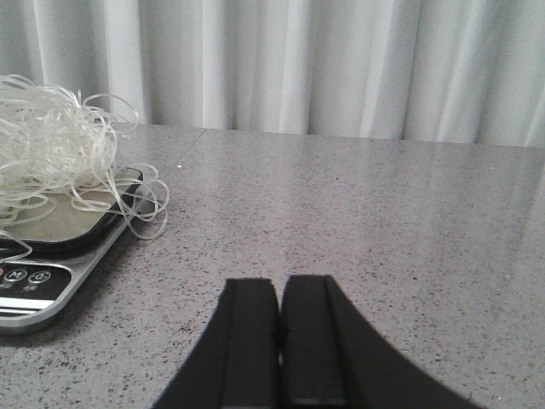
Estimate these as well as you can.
Looking at this photo, what's the depth of point (464,366) in inches? Reply in plain English.
Answer: 9.3 inches or so.
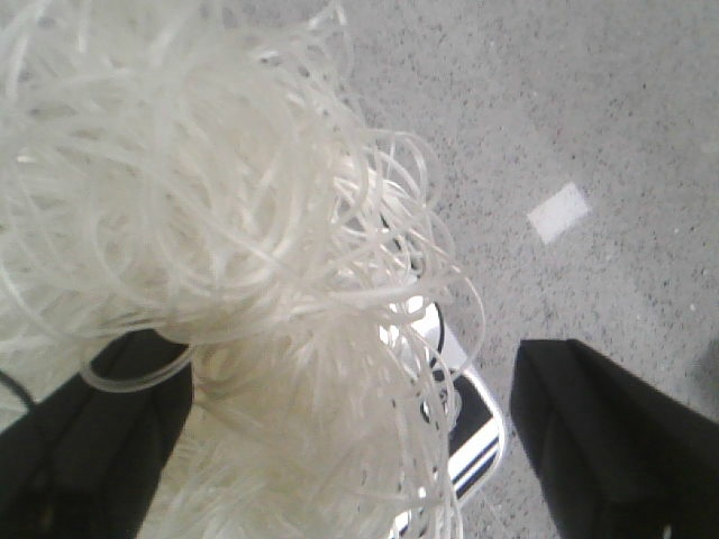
Looking at this photo, what's the depth of point (216,124) in inches? Reply in plain English.
Answer: 4.6 inches or so.
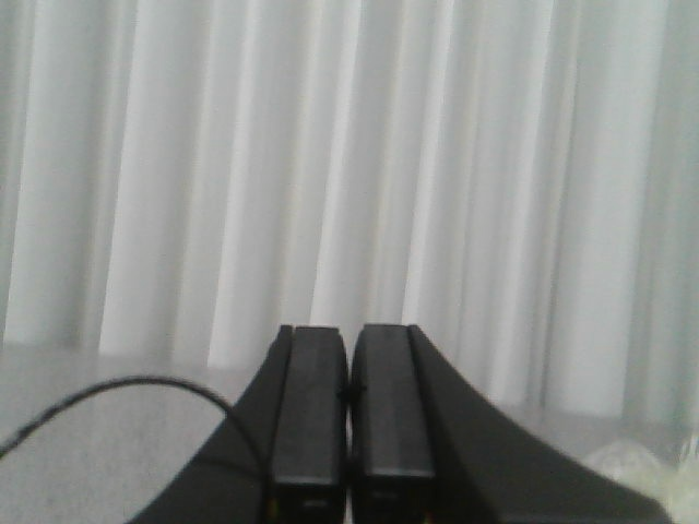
Looking at this photo, what's the depth of point (145,399) in inches? Reply in plain English.
Answer: 22.8 inches or so.
